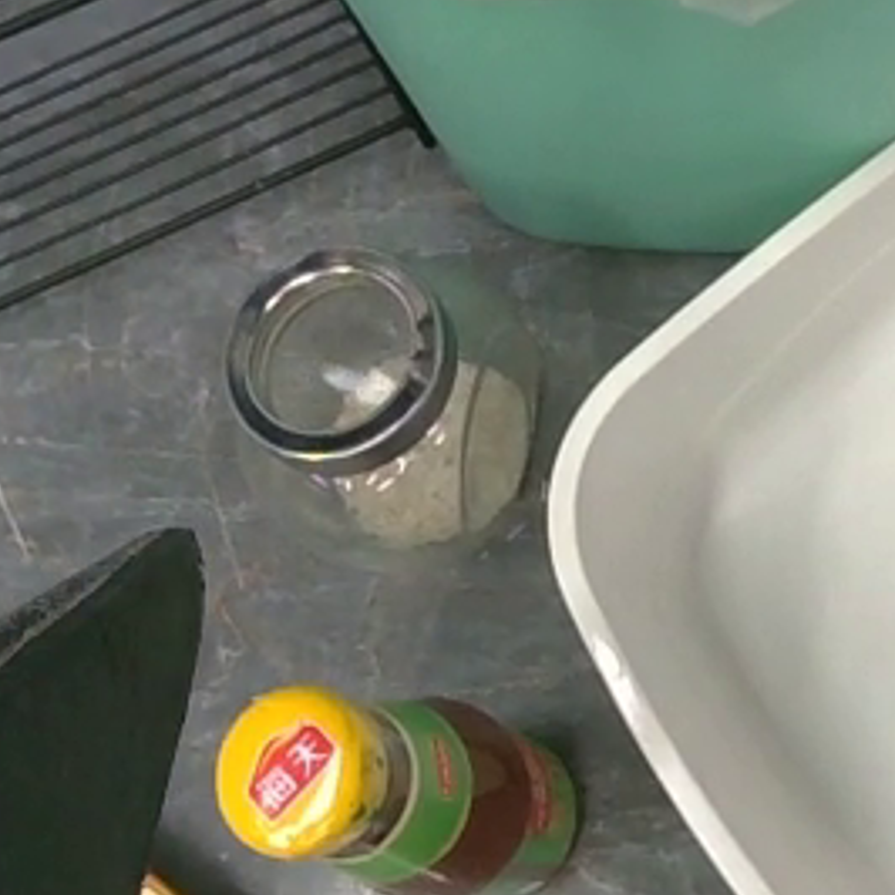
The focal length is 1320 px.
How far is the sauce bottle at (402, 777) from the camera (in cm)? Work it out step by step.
True span ≈ 4.2 cm
Edge pixels: (368, 880), (428, 701)
Span in the image = √((428 − 368)² + (880 − 701)²) = 189 px
Distance from the camera = focal length × true span ÷ span in the image = 1320 × 4.2 ÷ 189 = 29.3 cm
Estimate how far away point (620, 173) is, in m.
0.42
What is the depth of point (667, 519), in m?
0.43
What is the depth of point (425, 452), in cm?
39.0
